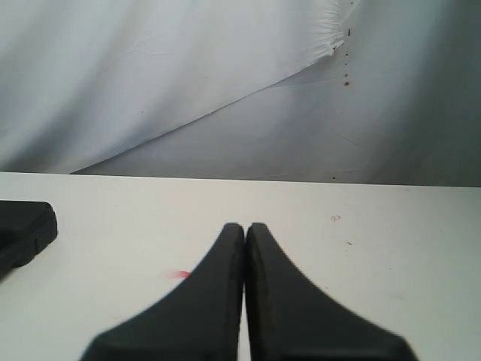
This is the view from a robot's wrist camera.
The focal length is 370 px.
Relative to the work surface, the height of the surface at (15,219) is 0.056 m.
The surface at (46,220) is 0.052 m above the work surface.
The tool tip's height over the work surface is 0.222 m.
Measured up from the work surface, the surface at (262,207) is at 0.000 m.
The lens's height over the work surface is 0.298 m.
